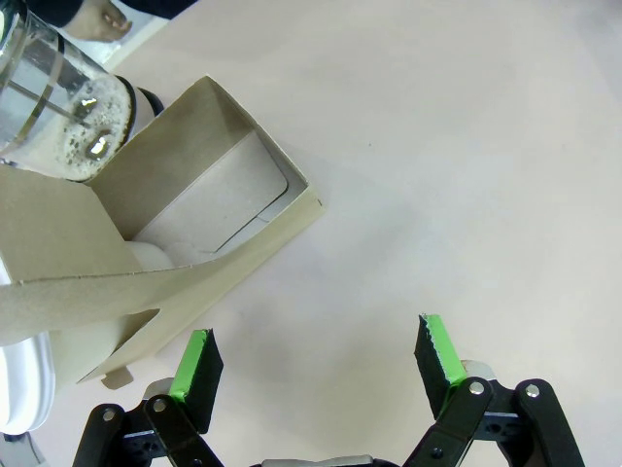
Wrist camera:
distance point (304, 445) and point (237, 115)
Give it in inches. 9.5in.
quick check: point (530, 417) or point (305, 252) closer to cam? Point (530, 417).
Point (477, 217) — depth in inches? 9.2in.
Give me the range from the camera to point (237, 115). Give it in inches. 8.6in.
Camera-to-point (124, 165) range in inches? 7.4in.
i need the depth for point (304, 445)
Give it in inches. 9.3in.
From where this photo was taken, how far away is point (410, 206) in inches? 9.4in.
